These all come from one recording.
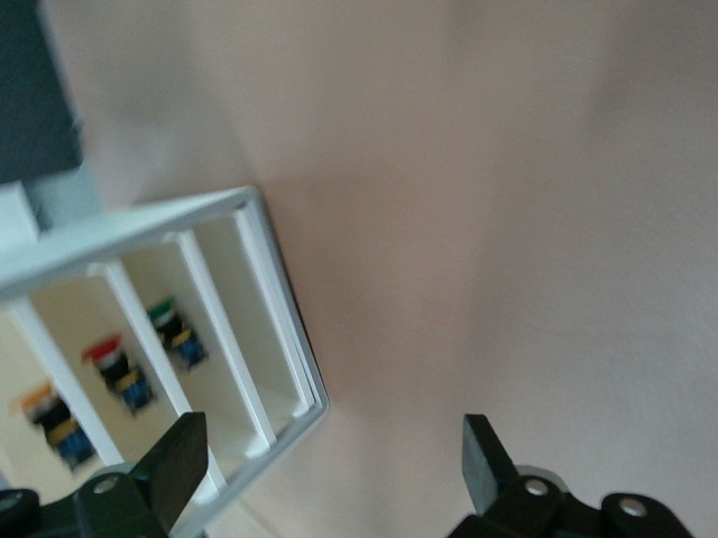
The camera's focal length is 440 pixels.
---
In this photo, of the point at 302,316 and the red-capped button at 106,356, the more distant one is the point at 302,316.
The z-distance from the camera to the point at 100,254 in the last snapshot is 33.3 cm.
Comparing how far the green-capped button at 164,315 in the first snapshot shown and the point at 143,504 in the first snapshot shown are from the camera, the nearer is the point at 143,504 in the first snapshot shown.
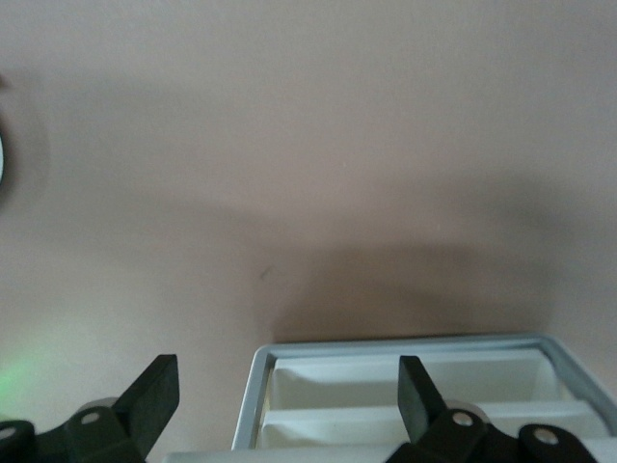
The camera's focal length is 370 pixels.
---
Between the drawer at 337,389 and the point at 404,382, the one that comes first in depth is the point at 404,382.
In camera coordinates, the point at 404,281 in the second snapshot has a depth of 34.2 cm.
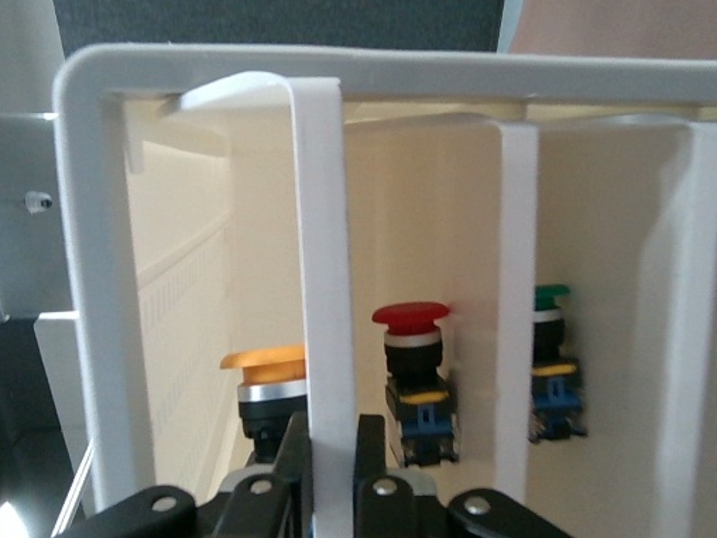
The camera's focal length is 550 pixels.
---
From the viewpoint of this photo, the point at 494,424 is 19.3 cm away.
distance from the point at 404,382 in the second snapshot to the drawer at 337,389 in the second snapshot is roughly 23.8 cm
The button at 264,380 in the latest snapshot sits 21.5 cm from the camera.
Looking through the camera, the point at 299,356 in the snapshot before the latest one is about 35.9 cm away.
